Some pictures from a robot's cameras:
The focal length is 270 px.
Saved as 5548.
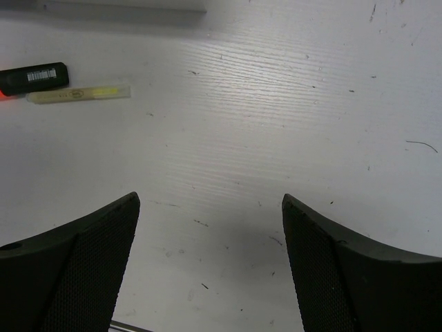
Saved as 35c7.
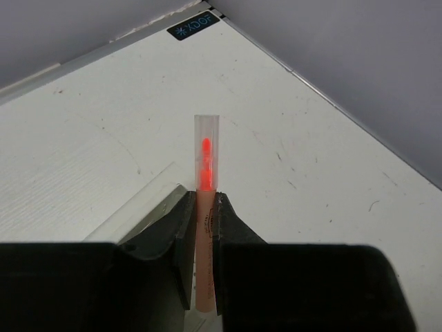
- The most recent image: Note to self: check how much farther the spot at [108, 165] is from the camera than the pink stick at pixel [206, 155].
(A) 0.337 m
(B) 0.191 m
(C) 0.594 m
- B
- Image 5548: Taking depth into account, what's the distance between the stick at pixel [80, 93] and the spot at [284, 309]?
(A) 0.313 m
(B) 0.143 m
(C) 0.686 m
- A
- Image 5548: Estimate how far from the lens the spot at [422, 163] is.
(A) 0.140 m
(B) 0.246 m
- B
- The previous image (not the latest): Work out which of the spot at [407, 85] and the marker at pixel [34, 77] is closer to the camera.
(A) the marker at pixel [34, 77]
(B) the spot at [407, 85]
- B
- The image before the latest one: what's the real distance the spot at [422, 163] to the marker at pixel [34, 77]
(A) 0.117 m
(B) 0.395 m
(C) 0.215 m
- B
